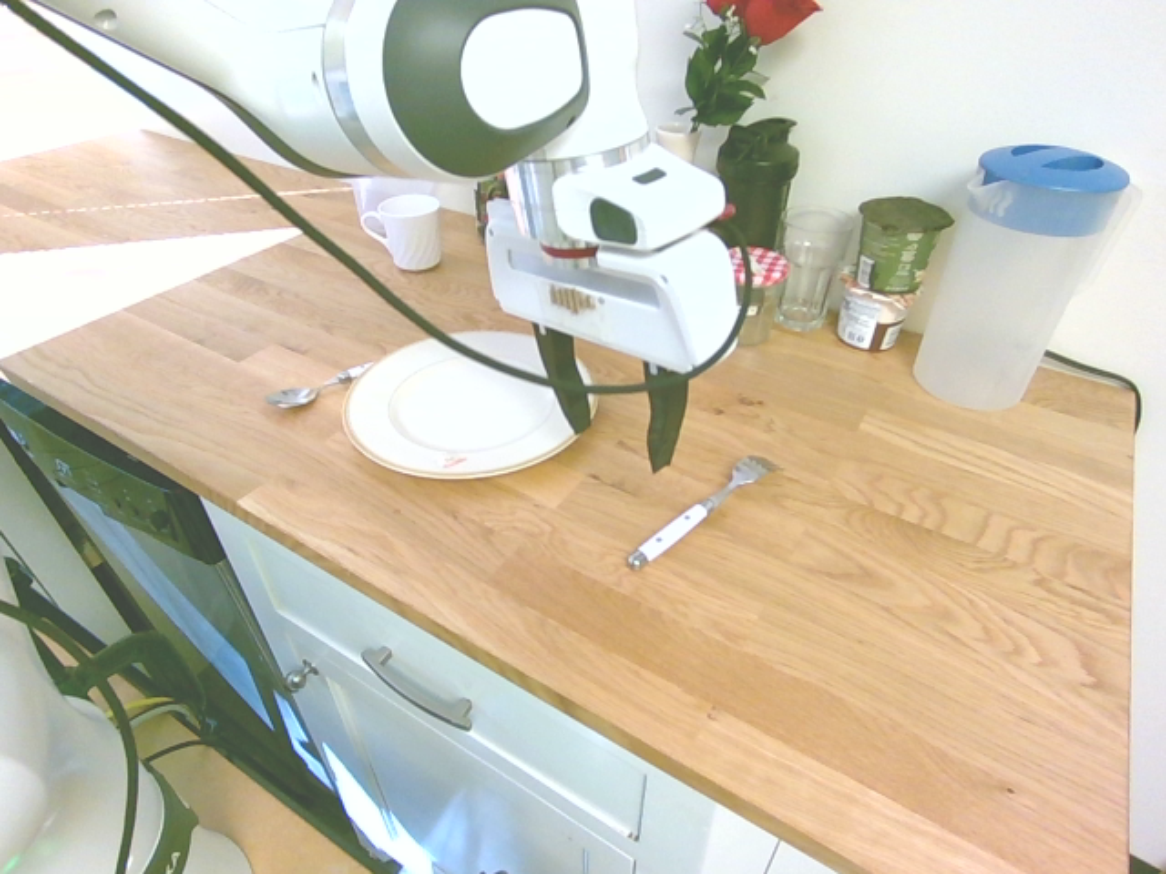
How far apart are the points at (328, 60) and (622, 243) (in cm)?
16.7
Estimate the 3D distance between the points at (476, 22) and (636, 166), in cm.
13.1
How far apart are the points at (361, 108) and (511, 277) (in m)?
0.200
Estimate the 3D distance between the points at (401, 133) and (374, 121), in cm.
1.5
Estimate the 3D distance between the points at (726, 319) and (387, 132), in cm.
20.3
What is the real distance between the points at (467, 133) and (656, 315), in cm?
15.5
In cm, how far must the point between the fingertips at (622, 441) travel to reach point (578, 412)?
4.3
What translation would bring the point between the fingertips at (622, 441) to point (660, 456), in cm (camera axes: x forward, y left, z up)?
-4.4, -2.4, -1.0
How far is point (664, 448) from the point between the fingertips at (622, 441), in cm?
5.3
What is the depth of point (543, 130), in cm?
33.1
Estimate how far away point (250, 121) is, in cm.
37.5
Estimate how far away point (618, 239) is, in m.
0.391
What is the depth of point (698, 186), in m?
0.388
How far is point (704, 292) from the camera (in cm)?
39.4
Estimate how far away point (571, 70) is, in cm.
33.1
